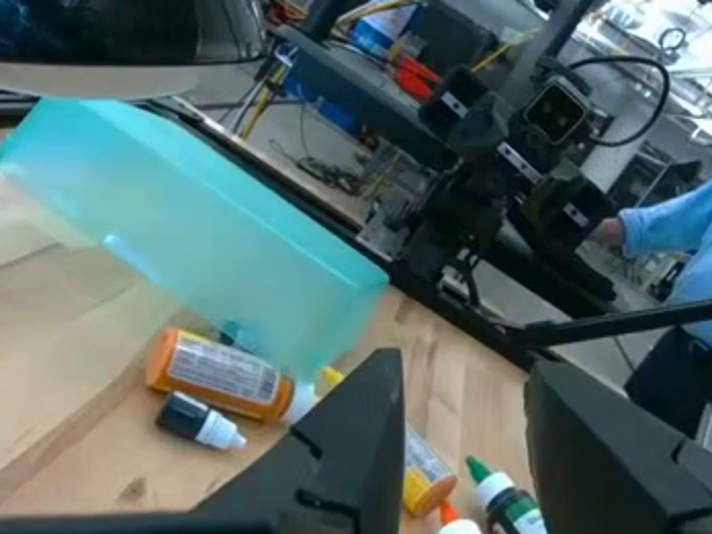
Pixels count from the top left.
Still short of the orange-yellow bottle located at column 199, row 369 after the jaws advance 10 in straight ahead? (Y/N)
N
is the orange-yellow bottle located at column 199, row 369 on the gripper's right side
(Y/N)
N
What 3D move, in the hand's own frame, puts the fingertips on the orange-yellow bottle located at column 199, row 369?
4.5 in to the left, 4.0 in down, 7.5 in forward
